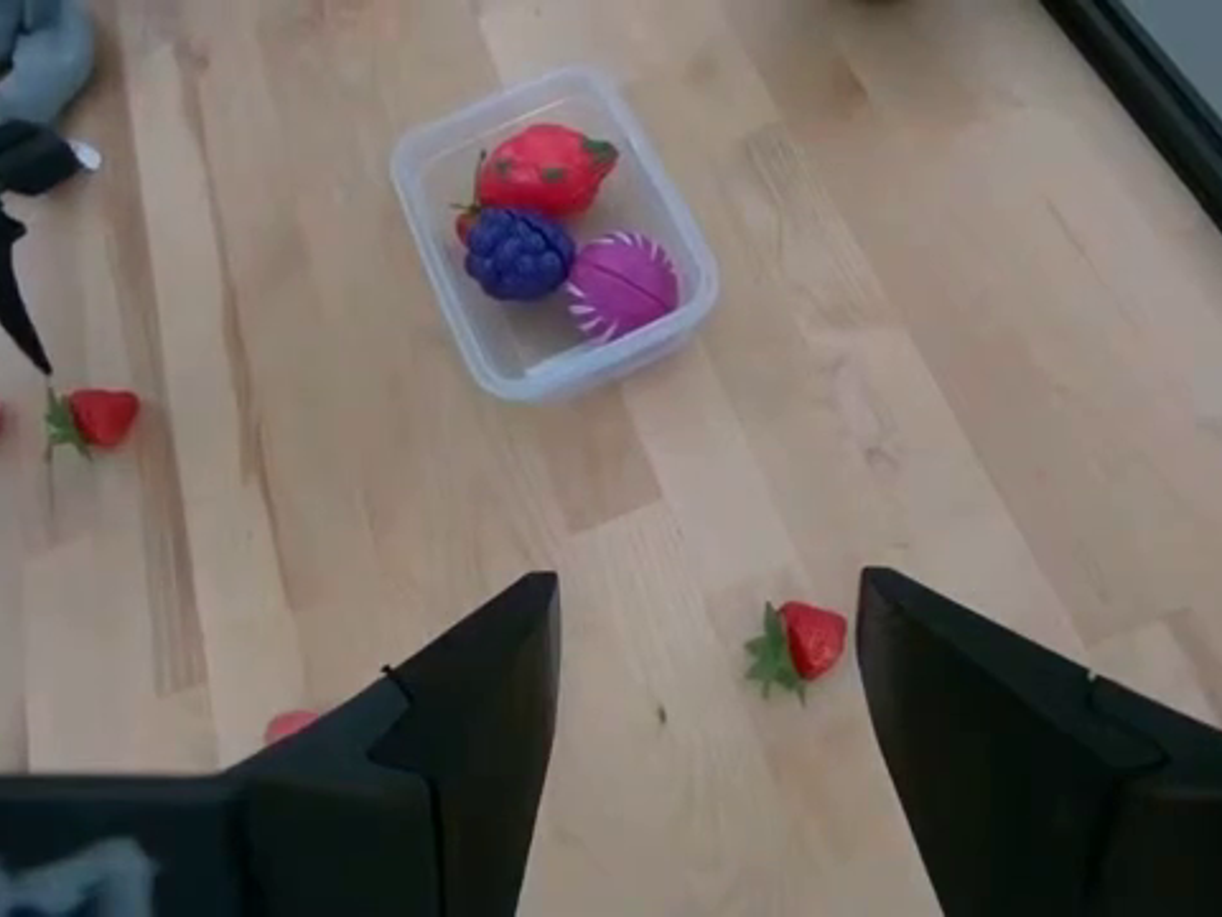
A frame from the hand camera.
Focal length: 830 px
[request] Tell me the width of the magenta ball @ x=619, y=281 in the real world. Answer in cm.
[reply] 5.0 cm
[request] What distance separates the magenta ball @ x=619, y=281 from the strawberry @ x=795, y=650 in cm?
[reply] 18.2 cm
